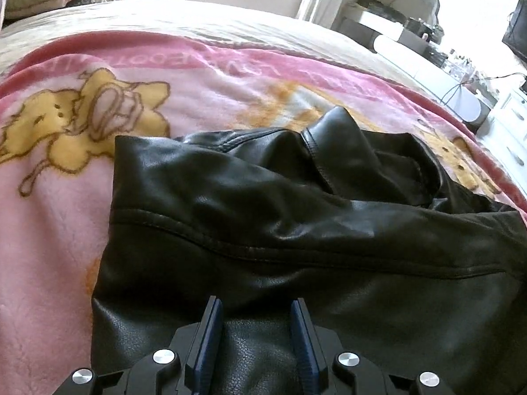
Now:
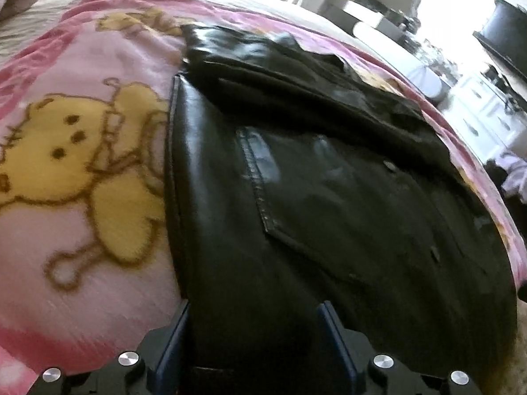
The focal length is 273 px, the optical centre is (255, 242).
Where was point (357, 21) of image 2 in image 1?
[376, 33]
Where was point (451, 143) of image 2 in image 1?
out of view
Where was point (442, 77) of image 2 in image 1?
[479, 95]
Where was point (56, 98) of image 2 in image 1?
out of view
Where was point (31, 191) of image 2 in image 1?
out of view
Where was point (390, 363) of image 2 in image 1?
on the gripper
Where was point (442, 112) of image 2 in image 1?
[483, 138]
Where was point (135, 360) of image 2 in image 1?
on the gripper
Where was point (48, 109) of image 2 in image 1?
out of view
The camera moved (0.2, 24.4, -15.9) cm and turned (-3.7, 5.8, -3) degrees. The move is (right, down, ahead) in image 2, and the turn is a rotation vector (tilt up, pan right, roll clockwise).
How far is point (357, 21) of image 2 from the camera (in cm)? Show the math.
Match in image 1: (376, 33)
Lens distortion: too large to triangulate
Estimated depth ~ 177.4 cm
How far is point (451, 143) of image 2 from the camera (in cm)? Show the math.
Match in image 1: out of view, so can't triangulate
Estimated depth ~ 52.5 cm
